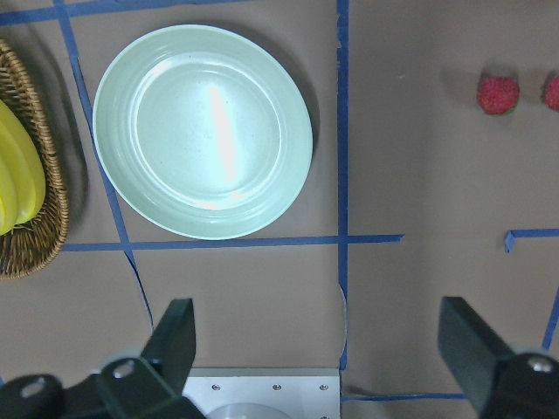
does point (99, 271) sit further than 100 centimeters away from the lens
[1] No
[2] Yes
[1] No
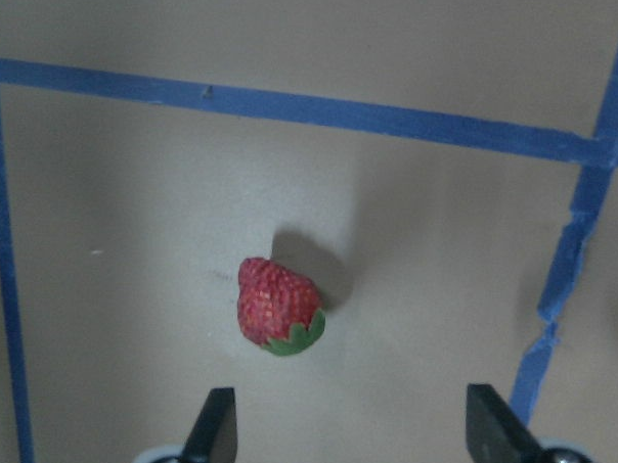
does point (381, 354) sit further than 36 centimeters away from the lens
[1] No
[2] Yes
[1] No
